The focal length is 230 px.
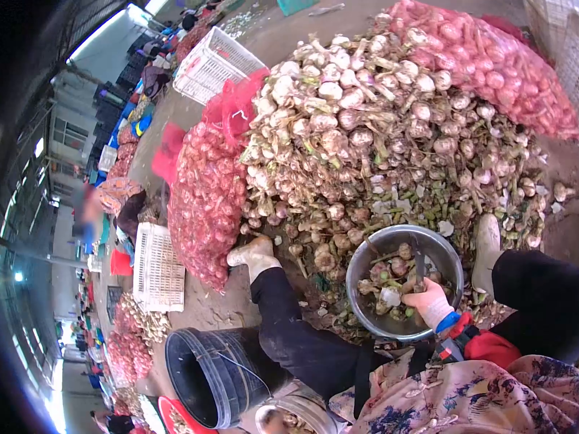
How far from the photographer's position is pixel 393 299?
0.524 meters

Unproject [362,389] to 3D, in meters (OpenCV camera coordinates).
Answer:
(0.125, 0.343, 0.329)

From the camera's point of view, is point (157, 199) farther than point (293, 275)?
Yes

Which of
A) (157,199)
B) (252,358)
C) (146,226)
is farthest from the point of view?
(157,199)

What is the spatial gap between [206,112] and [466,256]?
1344mm

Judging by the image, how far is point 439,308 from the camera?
319mm

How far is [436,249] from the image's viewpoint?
1.596 ft

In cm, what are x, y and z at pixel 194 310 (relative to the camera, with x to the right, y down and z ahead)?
(-61.9, 56.2, 122.5)

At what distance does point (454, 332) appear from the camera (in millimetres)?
271

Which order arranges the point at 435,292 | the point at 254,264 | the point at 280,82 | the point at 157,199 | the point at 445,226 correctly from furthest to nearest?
the point at 157,199 > the point at 254,264 > the point at 445,226 > the point at 280,82 > the point at 435,292

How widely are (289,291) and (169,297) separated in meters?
0.968

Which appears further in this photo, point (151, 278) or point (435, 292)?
point (151, 278)

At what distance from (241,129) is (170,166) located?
706mm

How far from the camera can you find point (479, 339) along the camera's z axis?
0.227 meters

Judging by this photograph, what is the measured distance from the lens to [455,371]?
20.6 cm

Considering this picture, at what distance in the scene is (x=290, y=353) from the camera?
475 mm

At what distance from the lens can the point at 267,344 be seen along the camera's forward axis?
20.63 inches

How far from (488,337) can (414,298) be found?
0.175 meters

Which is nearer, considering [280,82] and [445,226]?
[280,82]

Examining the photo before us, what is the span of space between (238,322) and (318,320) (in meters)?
0.456

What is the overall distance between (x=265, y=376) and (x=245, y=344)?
13.3 centimetres

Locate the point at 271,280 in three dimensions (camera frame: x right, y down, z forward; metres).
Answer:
(-0.063, 0.208, 0.728)

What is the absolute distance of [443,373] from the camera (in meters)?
0.224
